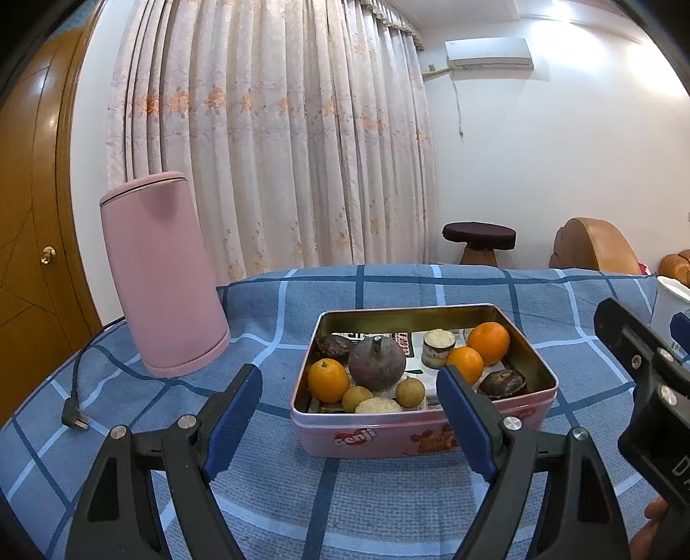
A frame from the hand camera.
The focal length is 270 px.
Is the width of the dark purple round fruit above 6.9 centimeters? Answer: no
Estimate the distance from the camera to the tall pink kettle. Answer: 23.2 centimeters
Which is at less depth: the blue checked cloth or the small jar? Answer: the blue checked cloth
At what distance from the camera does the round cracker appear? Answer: 17.6 centimeters
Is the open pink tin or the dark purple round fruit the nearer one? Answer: the open pink tin
